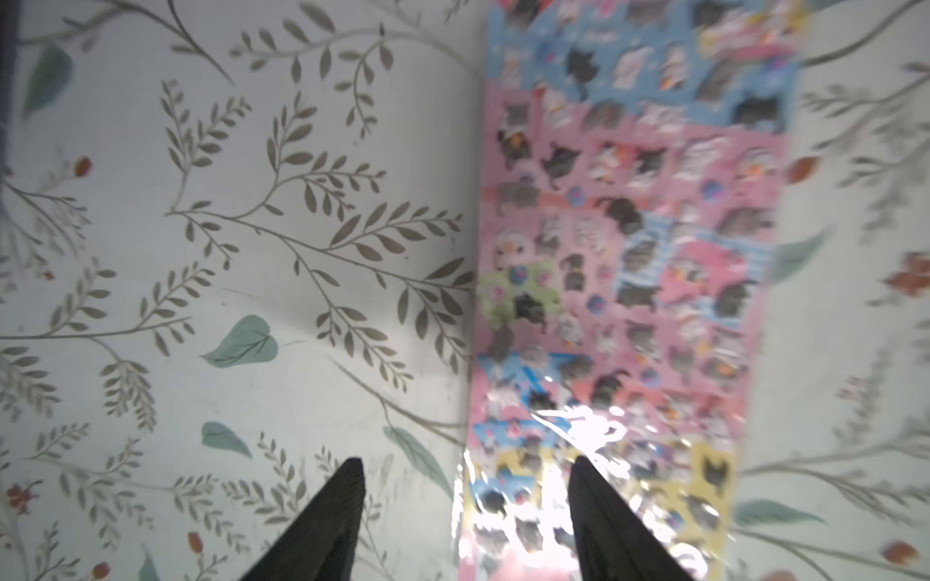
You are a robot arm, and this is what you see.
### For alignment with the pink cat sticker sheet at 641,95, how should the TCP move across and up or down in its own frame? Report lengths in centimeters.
The gripper should go 5.7 centimeters right and 9.3 centimeters up.

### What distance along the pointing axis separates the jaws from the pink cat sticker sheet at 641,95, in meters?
0.057 meters more.

